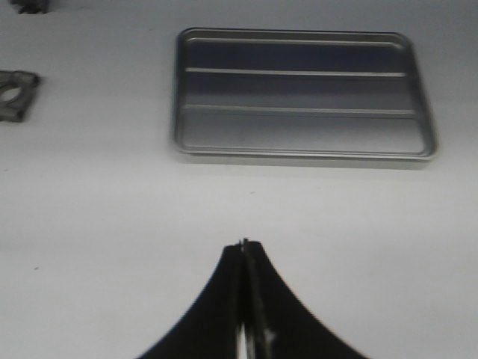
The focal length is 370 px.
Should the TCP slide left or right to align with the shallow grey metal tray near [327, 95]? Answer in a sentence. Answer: Relative to the end effector, the shallow grey metal tray near [327, 95] falls on the right.
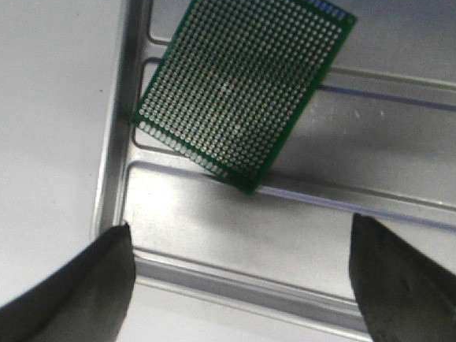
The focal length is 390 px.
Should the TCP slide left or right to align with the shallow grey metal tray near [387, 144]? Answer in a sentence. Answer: Relative to the end effector, the shallow grey metal tray near [387, 144] falls on the right.
